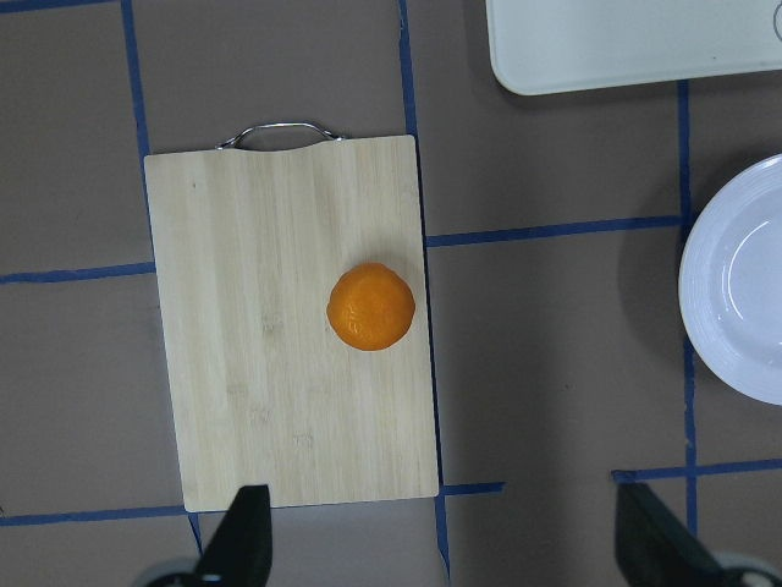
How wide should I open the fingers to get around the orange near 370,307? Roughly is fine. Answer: It's about 7 cm across.
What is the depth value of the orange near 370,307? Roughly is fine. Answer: Estimated at 45 cm.
